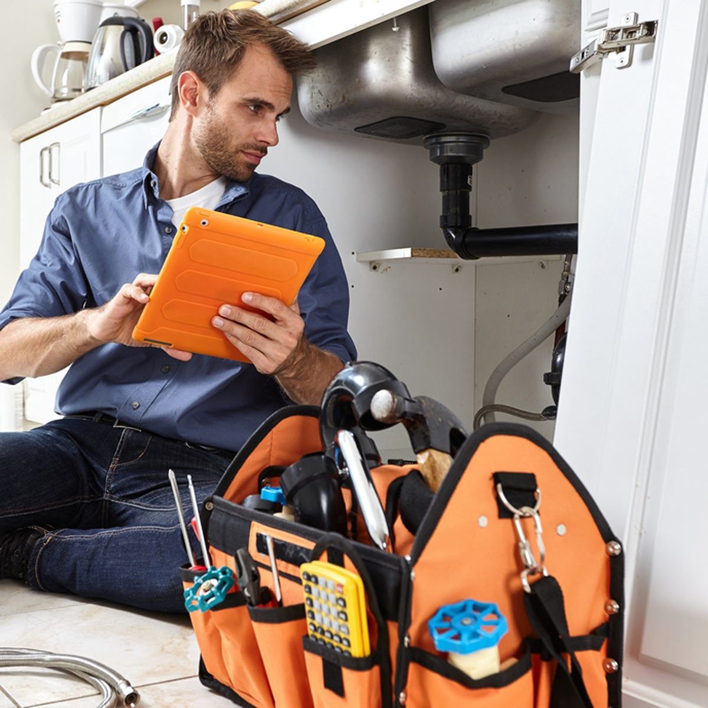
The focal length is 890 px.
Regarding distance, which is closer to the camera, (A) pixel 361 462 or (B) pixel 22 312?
(A) pixel 361 462

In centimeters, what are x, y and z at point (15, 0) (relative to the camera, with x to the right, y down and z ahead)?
(-111, -115, 290)

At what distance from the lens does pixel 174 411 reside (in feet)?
4.83

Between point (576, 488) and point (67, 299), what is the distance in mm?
1143

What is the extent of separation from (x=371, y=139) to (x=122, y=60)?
923 millimetres

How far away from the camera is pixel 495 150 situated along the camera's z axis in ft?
6.41

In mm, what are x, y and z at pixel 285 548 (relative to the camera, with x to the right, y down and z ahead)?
(-60, 172, 784)

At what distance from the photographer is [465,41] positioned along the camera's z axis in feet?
4.62

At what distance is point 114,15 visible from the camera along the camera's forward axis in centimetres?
248

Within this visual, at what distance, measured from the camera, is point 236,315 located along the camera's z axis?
4.13ft

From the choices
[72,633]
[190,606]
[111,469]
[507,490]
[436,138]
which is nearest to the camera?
[507,490]

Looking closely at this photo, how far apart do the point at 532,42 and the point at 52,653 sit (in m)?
1.05

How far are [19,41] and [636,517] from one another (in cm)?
275

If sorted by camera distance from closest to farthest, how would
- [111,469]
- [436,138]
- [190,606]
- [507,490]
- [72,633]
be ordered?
[507,490] < [190,606] < [72,633] < [111,469] < [436,138]

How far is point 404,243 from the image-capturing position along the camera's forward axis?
6.23 ft

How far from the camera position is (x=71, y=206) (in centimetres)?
164

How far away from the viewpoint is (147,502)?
1409 millimetres

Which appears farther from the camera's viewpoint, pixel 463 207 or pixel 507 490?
pixel 463 207

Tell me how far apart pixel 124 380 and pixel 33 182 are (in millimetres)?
1455

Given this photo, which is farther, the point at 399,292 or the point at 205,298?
the point at 399,292

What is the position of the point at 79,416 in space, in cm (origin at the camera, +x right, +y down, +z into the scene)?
(-49, 11, 158)

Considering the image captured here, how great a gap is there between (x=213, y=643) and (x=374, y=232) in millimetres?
1095

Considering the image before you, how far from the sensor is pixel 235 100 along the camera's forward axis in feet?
5.17
